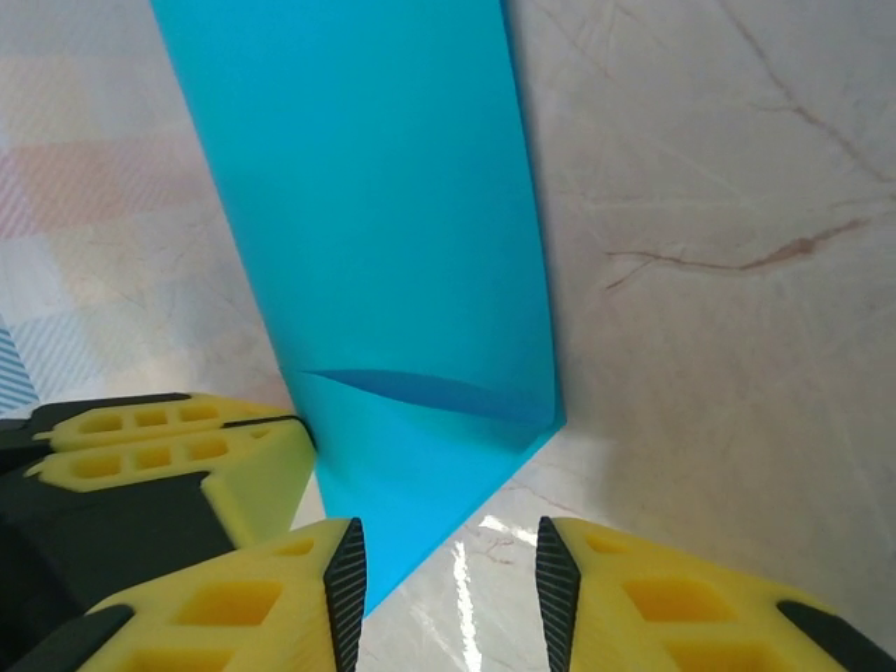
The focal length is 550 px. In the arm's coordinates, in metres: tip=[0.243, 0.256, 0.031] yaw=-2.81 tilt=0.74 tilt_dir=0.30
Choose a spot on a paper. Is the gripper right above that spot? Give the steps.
Paper: pixel (378, 238)
Going straight down, the gripper lands at: (526, 480)
Offset right in the image ≈ -0.036 m
Offset up in the image ≈ 0.043 m
Image right, in the arm's axes = (cos(yaw), sin(yaw)) = (cos(-2.81), sin(-2.81)) = (-0.946, -0.326)
Image up, in the arm's axes = (-sin(yaw), cos(yaw)) = (0.326, -0.946)
Move = offset right × image right + offset up × image up = -0.036 × (-0.946, -0.326) + 0.043 × (0.326, -0.946) = (0.048, -0.029) m
New position = tip + move = (0.243, 0.256) + (0.048, -0.029) = (0.291, 0.227) m
Length of the move = √(0.048² + (-0.029)²) = 0.056 m
Lined up (within 0.02 m)? 0.056 ≥ 0.02, so no
